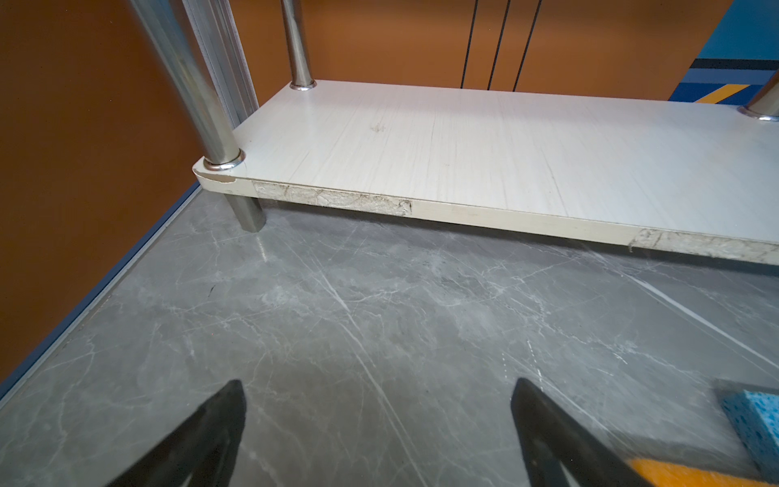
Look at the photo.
The orange sponge seen at (682, 473) sits 14.4cm from the gripper's fingertips.
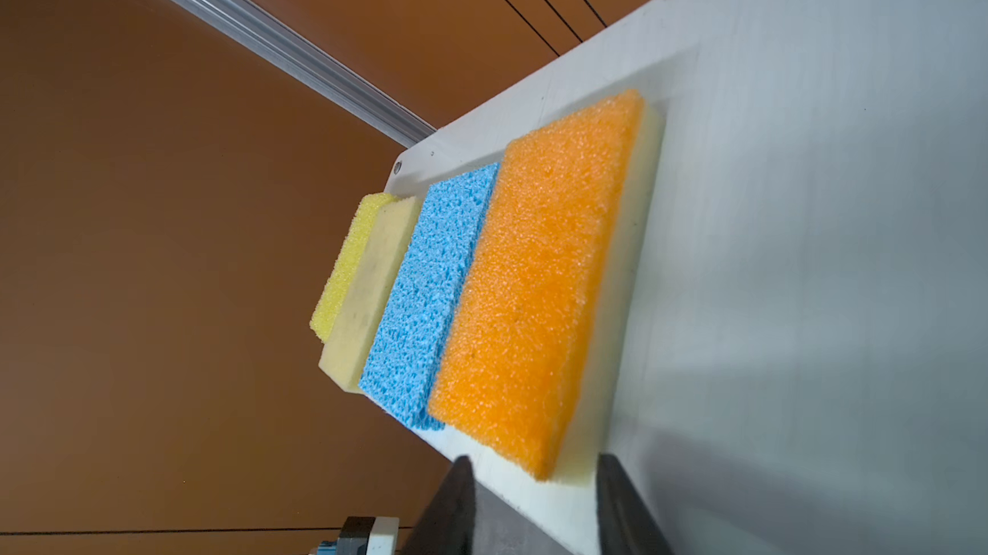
The orange sponge seen at (533, 280) sits 5.6cm from the gripper's fingertips.
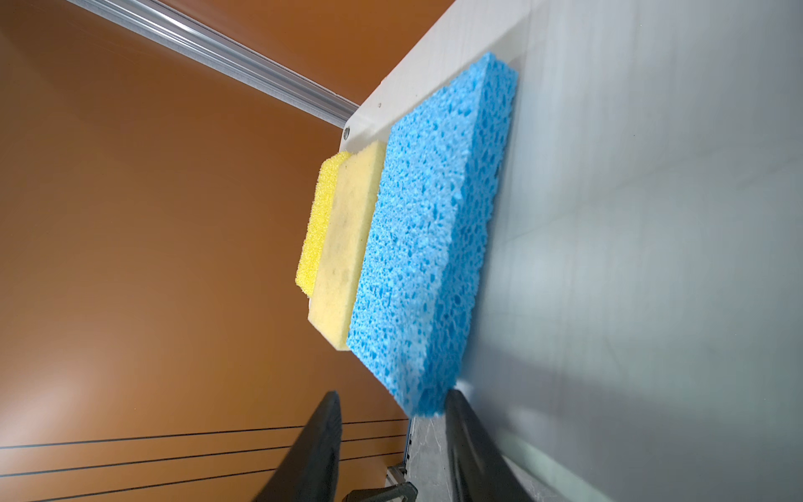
The shelved blue sponge seen at (430, 243) sits 5.5cm from the gripper's fingertips.
